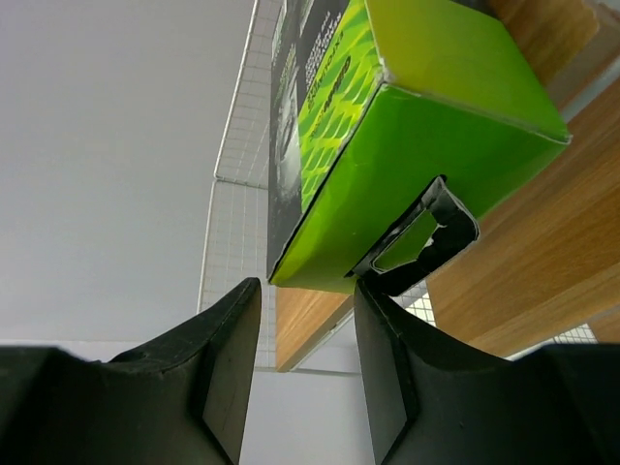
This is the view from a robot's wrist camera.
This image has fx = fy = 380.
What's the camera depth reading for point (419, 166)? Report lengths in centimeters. 9.3 cm
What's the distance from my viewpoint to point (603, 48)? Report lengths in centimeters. 9.5 cm
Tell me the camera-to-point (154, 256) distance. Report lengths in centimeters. 59.9 cm
